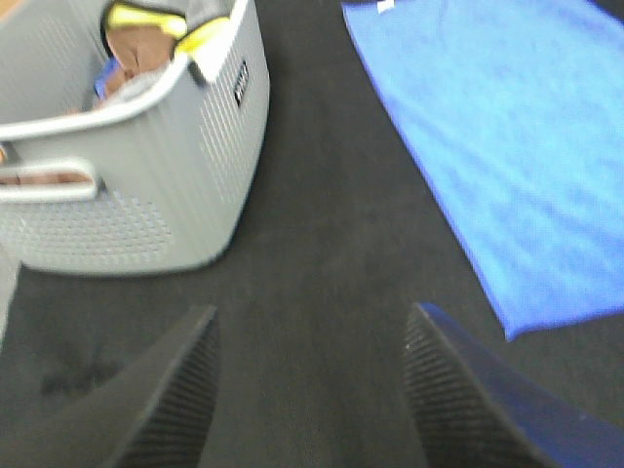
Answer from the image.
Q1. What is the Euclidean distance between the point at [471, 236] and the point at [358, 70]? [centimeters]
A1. About 30.3 centimeters.

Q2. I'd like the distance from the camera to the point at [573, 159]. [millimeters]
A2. About 488 millimeters.

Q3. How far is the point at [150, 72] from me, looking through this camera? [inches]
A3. About 22.0 inches.

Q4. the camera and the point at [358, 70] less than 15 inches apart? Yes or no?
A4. No.

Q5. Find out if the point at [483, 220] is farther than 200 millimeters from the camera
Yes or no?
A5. Yes.

